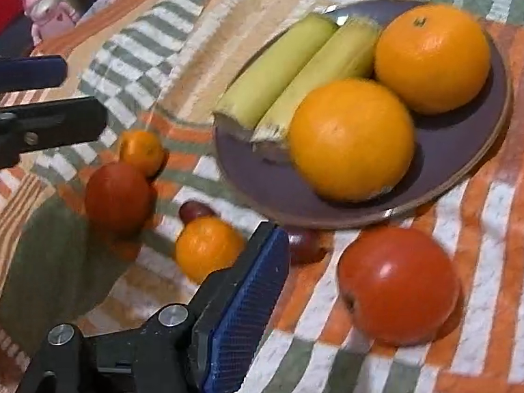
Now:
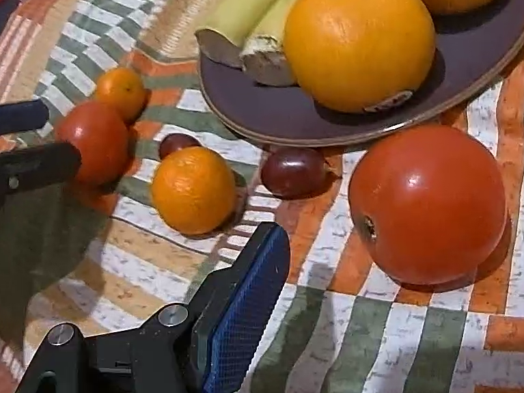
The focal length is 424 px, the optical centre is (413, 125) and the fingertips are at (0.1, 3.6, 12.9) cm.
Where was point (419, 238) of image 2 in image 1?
[389, 310]
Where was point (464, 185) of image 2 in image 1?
[421, 277]
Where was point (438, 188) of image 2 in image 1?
[404, 276]
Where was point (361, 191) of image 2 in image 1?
[346, 272]
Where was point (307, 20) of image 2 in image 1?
[309, 125]
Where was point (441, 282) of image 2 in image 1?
[405, 342]
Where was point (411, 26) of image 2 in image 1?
[394, 138]
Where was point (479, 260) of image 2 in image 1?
[436, 326]
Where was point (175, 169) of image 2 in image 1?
[197, 236]
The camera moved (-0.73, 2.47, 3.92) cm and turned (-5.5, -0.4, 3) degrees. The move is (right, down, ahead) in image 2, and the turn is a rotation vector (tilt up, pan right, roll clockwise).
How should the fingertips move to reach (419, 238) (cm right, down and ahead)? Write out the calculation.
In image 1: (389, 310)
Lens distortion: too large to triangulate
Depth by eye ~ 11.3 cm
Right of the camera = (x - centre x) * depth / focal length = (419 - 413) * 11.3 / 424 = 0.2 cm
Down from the camera = (y - centre y) * depth / focal length = (238 - 125) * 11.3 / 424 = 3.0 cm
Offset = (right, down, depth) - fingertips = (0.2, 3.0, 11.3) - (0.1, 3.6, 12.9) = (0.1, -0.6, -1.6) cm
Between the fingers? yes
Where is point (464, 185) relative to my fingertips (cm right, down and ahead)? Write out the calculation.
In image 1: (421, 277)
Lens distortion: too large to triangulate
Depth by eye ~ 11.5 cm
Right of the camera = (x - centre x) * depth / focal length = (464 - 413) * 11.5 / 424 = 1.4 cm
Down from the camera = (y - centre y) * depth / focal length = (185 - 125) * 11.5 / 424 = 1.6 cm
Offset = (right, down, depth) - fingertips = (1.4, 1.6, 11.5) - (0.1, 3.6, 12.9) = (1.3, -2.0, -1.4) cm
Between the fingers? no
